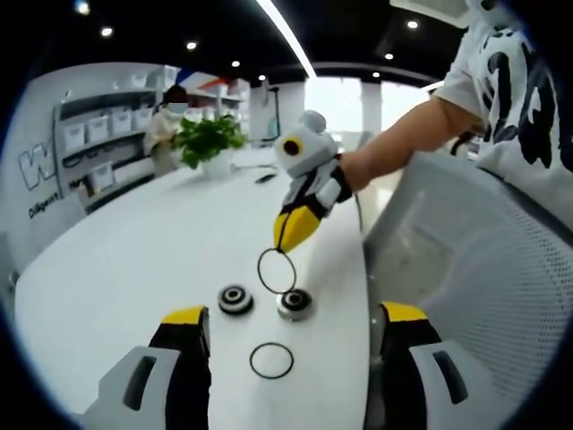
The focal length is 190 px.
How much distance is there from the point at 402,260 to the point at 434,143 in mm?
203

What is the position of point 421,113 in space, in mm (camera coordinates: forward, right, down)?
(225, 220, -177)

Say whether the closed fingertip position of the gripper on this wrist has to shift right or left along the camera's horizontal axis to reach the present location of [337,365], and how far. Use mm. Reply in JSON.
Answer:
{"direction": "right", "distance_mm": 44}

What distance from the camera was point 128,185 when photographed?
5.718ft

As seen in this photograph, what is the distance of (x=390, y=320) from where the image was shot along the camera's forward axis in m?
0.08

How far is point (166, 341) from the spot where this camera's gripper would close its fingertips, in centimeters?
8.2

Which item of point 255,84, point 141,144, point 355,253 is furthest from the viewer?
point 255,84

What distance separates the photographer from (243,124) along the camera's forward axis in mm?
4073

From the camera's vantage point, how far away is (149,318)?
180 mm

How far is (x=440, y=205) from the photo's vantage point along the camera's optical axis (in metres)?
0.19

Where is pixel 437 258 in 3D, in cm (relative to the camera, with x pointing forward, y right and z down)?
(18.0, 18.4, 4.9)

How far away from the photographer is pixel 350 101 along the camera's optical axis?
411.9cm

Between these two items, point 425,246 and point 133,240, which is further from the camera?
point 133,240

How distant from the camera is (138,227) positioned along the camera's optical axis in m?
0.42

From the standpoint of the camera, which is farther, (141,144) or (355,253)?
(141,144)

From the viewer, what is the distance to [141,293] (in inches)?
8.58

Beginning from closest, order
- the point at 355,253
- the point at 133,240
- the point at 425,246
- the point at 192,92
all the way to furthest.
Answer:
the point at 425,246, the point at 355,253, the point at 133,240, the point at 192,92

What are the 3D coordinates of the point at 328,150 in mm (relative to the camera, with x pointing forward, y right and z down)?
(229, 49, -88)

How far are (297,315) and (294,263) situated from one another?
0.11 metres

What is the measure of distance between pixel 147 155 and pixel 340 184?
2961 mm

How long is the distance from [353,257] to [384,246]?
0.199ft

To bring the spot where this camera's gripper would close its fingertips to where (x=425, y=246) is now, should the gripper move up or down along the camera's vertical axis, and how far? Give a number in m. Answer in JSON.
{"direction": "up", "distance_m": 0.021}

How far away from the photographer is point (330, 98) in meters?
4.19

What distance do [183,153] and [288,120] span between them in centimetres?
449.2

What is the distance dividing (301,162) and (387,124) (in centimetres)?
522.8

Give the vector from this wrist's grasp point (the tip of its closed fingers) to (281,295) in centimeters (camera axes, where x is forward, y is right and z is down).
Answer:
(9.8, -1.3, 3.2)
